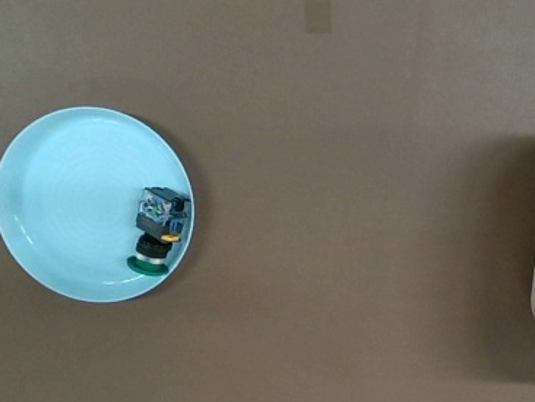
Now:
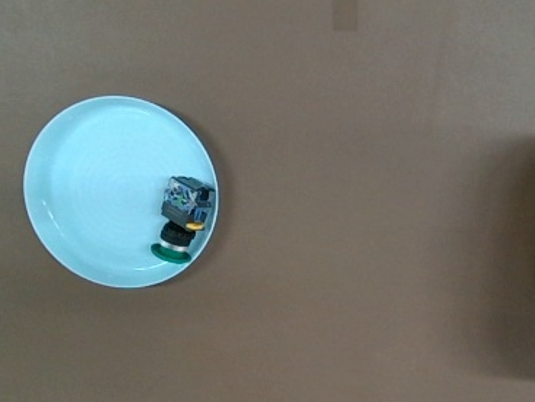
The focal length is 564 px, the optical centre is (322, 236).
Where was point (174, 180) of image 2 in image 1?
[148, 191]
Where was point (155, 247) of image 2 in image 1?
[131, 260]
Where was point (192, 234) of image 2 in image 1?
[168, 246]
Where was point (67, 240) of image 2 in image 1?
[41, 255]
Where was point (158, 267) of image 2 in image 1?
[135, 281]
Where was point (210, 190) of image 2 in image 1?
[186, 201]
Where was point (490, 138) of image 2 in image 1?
[470, 139]
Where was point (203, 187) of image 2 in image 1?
[178, 198]
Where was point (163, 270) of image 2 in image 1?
[139, 283]
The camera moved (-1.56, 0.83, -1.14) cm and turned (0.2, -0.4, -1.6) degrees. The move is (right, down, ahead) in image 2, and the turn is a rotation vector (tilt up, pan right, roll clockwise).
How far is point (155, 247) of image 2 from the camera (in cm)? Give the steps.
Match in image 1: (131, 260)
Lens distortion: small
Without the rotation = (131, 260) rotated by (-0.2, 0.4, 1.6) degrees = (135, 257)
Shift in x = 135 − 155 = -20 px
Pixels from centre = 135 − 322 = -187 px
Depth = (focal length × move right − pixels from centre × move ahead) ÷ shift = (564 × (-1.56) − (-187) × (-1.14)) ÷ (-20) = (-879.84 − 213.18) ÷ (-20) = -1093.02 ÷ (-20) = 54.7 cm
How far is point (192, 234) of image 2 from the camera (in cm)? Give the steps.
Match in image 1: (168, 246)
Lens distortion: small
Without the rotation = (168, 246) rotated by (-0.2, 0.4, 1.6) degrees = (172, 244)
Shift in x = 172 − 192 = -20 px
Pixels from centre = 172 − 322 = -150 px
Depth = (focal length × move right − pixels from centre × move ahead) ÷ shift = (564 × (-1.56) − (-150) × (-1.14)) ÷ (-20) = (-879.84 − 171) ÷ (-20) = -1050.84 ÷ (-20) = 52.5 cm
